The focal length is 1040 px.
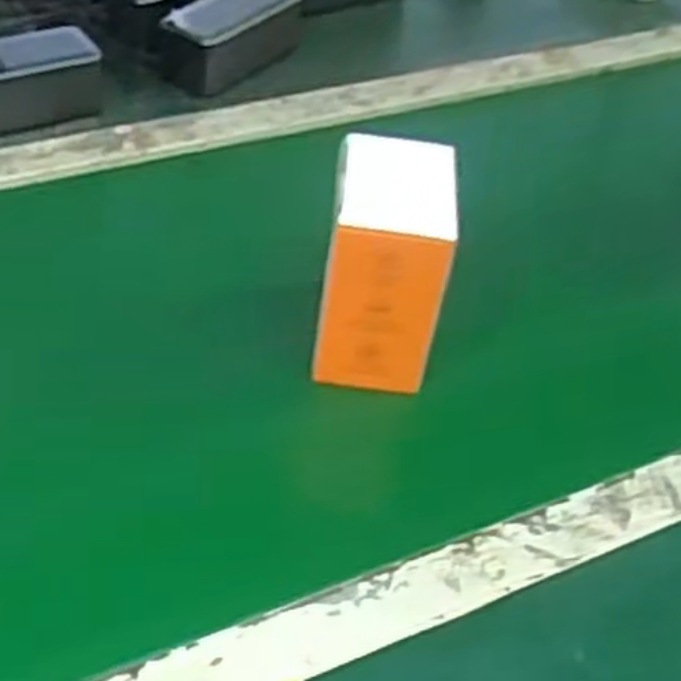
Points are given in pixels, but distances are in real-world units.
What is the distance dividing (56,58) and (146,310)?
196mm

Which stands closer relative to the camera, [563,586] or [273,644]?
[273,644]

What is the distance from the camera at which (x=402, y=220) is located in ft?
1.845

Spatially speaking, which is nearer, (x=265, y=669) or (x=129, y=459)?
(x=265, y=669)

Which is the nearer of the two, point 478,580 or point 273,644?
point 273,644

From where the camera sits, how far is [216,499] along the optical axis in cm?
59.8

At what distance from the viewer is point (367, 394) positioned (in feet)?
2.080

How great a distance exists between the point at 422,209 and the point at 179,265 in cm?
28.2

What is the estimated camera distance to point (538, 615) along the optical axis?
0.495m

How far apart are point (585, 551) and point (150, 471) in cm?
25.0

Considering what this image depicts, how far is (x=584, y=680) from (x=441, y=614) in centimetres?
7.0

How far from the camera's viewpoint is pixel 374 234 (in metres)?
0.558

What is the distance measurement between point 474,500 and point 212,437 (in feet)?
1.252

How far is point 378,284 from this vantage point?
1.874 feet

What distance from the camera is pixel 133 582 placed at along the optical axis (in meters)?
0.586

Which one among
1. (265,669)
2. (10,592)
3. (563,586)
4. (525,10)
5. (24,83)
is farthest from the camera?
(525,10)

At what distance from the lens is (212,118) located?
0.815m

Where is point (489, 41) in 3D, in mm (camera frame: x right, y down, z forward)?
(152, -307, 1117)

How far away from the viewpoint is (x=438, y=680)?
18.29 inches

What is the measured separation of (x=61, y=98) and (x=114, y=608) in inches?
15.47

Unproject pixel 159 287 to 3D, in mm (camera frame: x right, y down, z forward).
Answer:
(-139, -41, 796)

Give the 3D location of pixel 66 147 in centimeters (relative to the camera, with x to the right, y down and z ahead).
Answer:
(-19.9, -14.0, 75.3)

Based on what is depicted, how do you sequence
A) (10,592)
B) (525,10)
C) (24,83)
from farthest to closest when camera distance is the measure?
(525,10) → (24,83) → (10,592)
